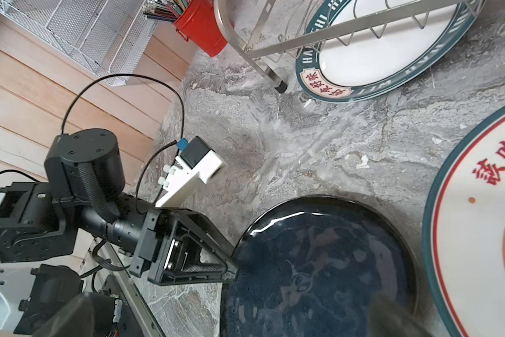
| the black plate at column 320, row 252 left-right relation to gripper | right |
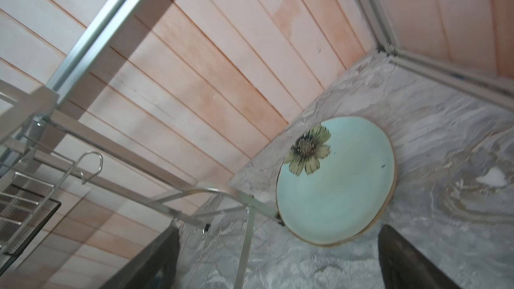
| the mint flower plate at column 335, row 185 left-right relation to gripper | right |
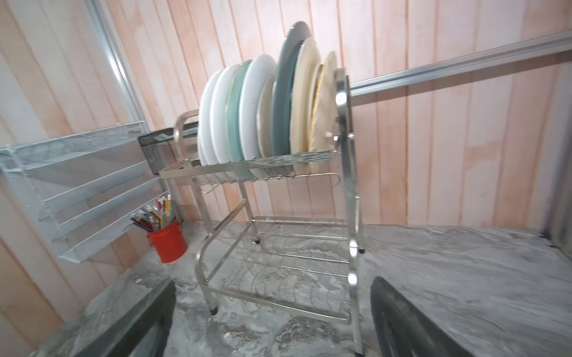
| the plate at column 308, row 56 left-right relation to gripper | right |
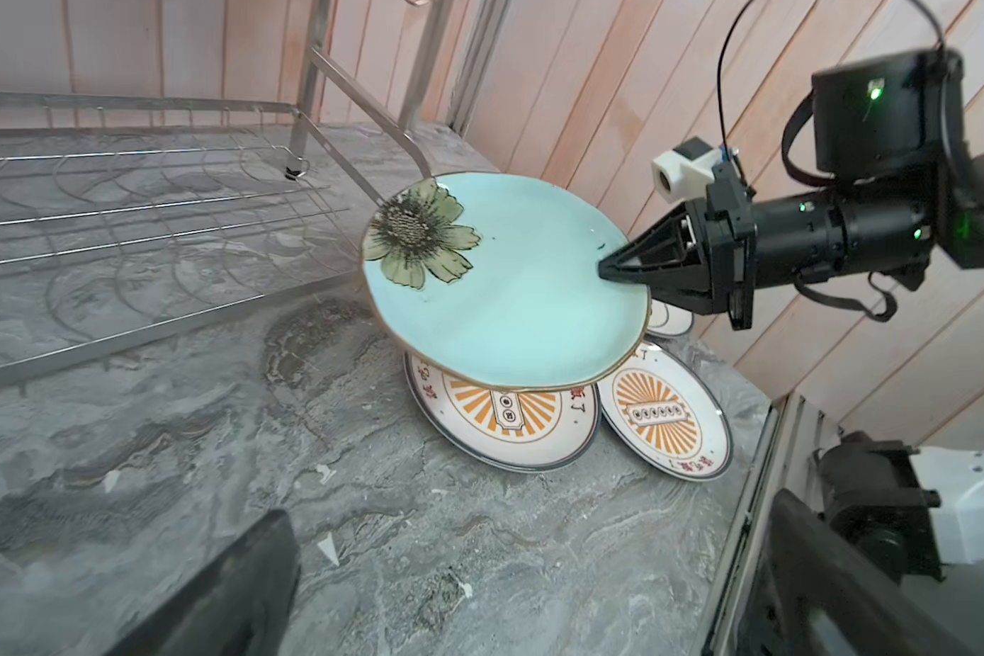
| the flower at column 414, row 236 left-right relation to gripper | left |
